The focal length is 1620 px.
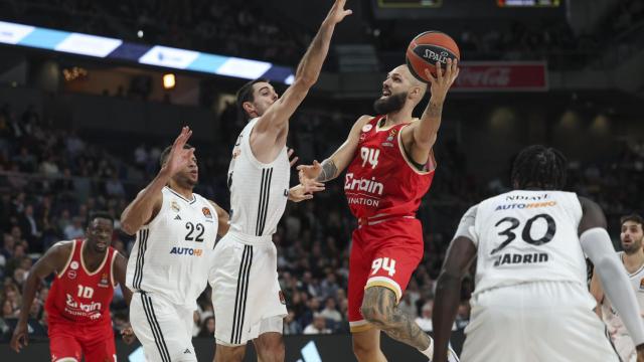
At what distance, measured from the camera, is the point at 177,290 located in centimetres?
1276

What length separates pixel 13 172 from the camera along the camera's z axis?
2981 cm

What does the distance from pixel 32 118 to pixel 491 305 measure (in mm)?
30260

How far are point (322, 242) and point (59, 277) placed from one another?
21.4 meters

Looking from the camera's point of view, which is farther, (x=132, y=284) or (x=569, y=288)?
(x=132, y=284)

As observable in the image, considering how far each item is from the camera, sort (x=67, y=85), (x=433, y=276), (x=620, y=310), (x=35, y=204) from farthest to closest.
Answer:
(x=67, y=85) → (x=433, y=276) → (x=35, y=204) → (x=620, y=310)

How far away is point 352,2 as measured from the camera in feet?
171

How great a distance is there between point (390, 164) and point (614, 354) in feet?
16.0

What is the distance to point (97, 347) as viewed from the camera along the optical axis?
1528 cm

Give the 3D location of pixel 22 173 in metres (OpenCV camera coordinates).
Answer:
(-5.57, -0.14, 30.24)

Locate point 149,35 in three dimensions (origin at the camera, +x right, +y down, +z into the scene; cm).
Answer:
(-411, -346, 3868)

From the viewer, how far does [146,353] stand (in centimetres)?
1260

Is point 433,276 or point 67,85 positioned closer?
point 433,276

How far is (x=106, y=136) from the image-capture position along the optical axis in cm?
4472

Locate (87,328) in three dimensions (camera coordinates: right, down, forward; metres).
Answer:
(-2.21, 1.39, 15.30)

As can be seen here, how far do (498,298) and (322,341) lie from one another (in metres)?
11.7

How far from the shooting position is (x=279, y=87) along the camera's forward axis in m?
42.7

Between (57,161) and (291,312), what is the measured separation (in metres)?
10.6

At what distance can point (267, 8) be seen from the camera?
172 ft

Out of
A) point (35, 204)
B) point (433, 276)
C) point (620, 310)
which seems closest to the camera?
point (620, 310)

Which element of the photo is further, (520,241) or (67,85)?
(67,85)

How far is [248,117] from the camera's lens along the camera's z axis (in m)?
12.8

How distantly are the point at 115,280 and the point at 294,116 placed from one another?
32.5 meters
